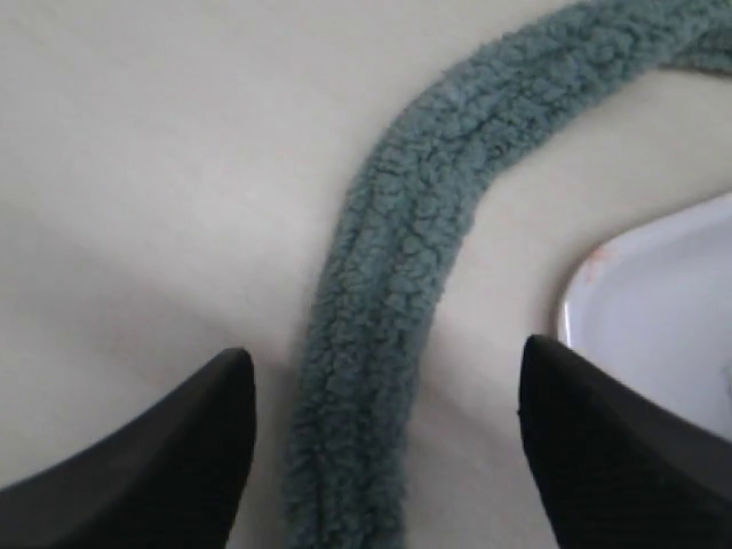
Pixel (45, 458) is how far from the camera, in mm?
~145 millimeters
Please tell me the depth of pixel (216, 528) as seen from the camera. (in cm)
~9.5 centimeters
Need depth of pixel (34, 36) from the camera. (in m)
~0.157 meters
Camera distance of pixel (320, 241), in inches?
~6.2 inches
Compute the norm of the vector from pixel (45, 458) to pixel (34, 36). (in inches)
~4.5 inches
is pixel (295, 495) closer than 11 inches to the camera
yes
